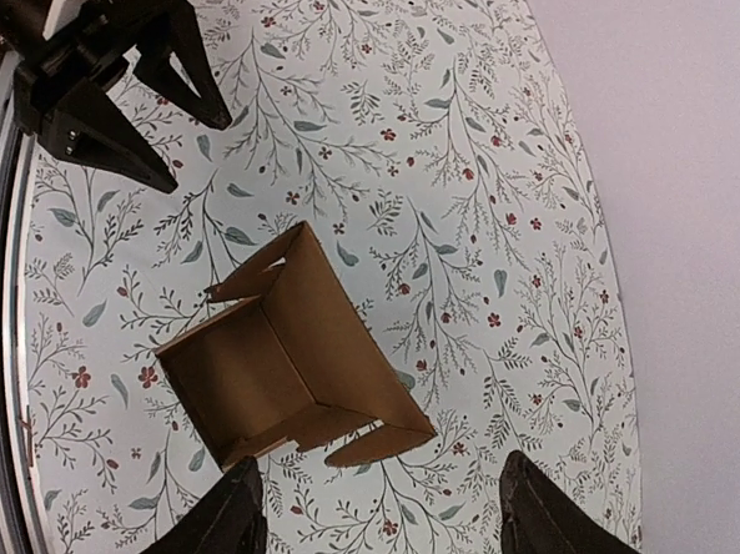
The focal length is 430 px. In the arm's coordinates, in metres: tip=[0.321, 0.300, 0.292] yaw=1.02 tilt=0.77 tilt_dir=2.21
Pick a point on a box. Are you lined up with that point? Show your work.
Box: pixel (287, 366)
Spot straight below the gripper: (271, 401)
Error right in the image ≈ 0.015 m
Error up in the image ≈ 0.031 m
Image right, in the arm's axes = (cos(yaw), sin(yaw)) = (cos(1.02), sin(1.02)) = (0.523, 0.852)
Image up, in the arm's axes = (-sin(yaw), cos(yaw)) = (-0.852, 0.523)
Move = error right × image right + error up × image up = 0.015 × (0.523, 0.852) + 0.031 × (-0.852, 0.523) = (-0.019, 0.029) m
Target = tip + move = (0.321, 0.300) + (-0.019, 0.029) = (0.302, 0.329) m
Distance to move = √((-0.019)² + 0.029²) = 0.035 m
Lined up (within 0.02 m)? 0.035 ≥ 0.02, so no
